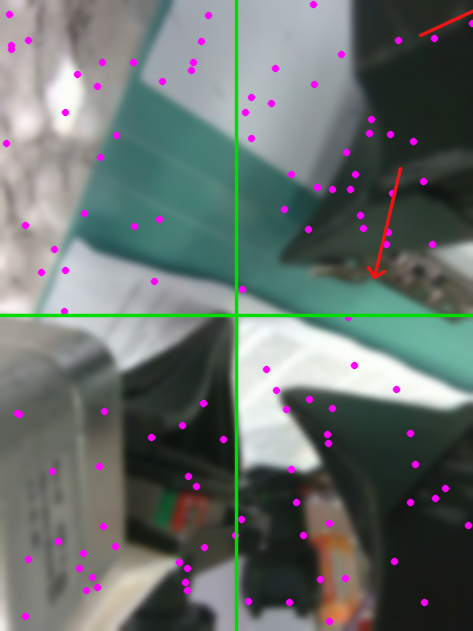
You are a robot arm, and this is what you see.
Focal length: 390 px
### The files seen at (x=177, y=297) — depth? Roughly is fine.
19 cm.

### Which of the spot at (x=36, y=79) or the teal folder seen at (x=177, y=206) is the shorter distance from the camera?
That's the spot at (x=36, y=79).

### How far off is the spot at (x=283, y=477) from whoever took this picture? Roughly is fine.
That's 46 cm.

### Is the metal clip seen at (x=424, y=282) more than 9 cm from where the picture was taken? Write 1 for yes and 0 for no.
1

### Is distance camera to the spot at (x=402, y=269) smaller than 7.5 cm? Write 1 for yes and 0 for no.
0

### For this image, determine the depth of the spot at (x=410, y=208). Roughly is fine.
Roughly 7 cm from the viewpoint.

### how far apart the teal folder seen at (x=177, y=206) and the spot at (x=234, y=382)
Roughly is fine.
About 14 cm.

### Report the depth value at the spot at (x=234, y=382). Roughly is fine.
That's 26 cm.

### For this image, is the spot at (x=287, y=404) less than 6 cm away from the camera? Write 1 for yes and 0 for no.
0

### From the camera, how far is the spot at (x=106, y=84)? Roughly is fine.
Close to 12 cm.

